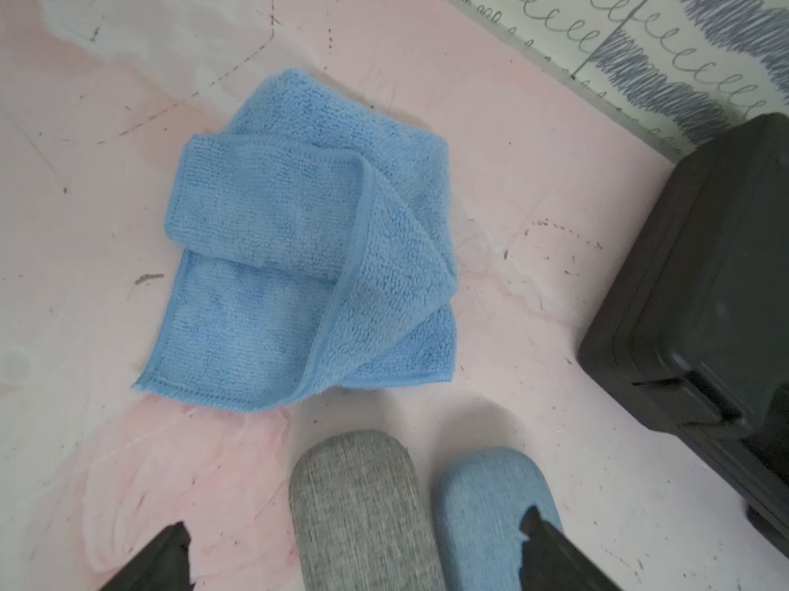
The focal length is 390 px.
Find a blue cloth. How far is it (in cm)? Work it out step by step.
Pixel: (309, 212)
Edge pixels: (165, 222), (456, 275)
Apparent size = √((456 - 165)² + (275 - 222)²) = 296 px
Physical size ≈ 14.1 cm
Depth = focal length × physical size / apparent size = 390 × 14.1 / 296 = 18.6 cm
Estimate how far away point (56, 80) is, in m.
0.203
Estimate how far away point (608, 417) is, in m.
0.247
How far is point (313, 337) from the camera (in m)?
0.193
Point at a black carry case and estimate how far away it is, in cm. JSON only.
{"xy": [749, 343], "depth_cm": 19.7}
